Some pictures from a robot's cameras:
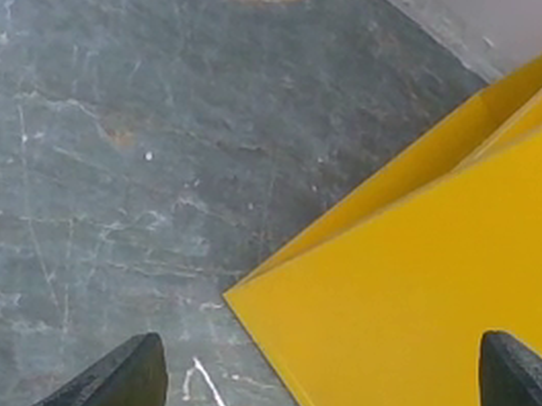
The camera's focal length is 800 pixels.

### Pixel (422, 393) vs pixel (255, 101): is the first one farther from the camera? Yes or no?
No

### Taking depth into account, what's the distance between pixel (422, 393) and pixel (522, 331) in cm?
Around 8.0 centimeters

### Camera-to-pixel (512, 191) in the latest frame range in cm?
Around 32.1 centimeters

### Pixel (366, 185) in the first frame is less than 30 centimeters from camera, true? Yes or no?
No

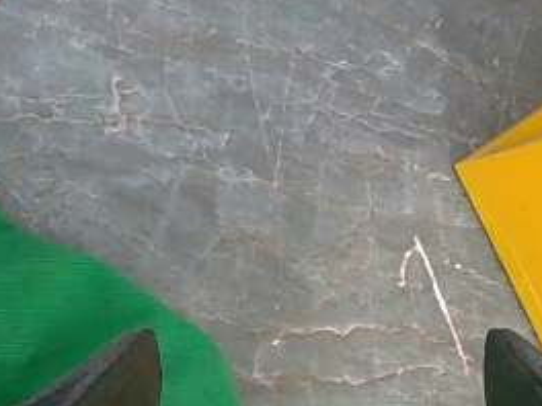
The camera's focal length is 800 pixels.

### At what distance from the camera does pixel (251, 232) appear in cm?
Around 33.0 centimeters

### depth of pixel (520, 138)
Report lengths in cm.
Around 38.3 centimeters

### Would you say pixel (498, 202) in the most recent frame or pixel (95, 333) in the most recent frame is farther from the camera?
Pixel (498, 202) in the most recent frame

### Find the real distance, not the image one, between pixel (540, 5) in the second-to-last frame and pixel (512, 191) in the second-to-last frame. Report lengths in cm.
Around 39.1 centimeters

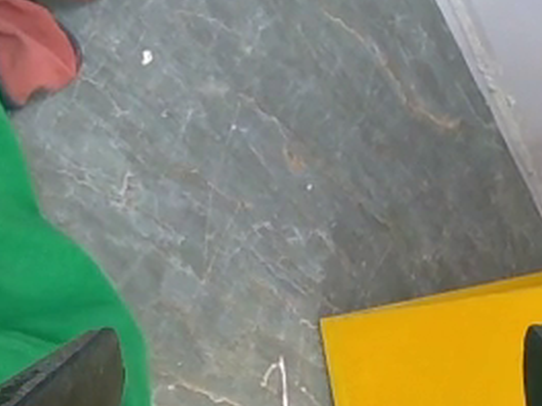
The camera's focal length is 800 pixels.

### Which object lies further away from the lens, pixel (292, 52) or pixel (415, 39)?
Pixel (415, 39)

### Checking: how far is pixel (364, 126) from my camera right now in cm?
Around 61.6 centimeters

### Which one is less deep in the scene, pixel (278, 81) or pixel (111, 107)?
Pixel (111, 107)

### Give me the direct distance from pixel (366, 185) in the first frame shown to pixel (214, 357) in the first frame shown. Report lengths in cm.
Around 17.7 centimeters

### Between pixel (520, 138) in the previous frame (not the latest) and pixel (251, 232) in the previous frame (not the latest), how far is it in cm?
Around 14.6 centimeters

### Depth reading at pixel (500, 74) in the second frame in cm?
Around 40.9 centimeters

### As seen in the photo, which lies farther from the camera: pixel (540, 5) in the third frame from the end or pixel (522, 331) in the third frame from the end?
Pixel (540, 5) in the third frame from the end

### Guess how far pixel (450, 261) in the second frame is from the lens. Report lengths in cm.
Around 37.5 centimeters

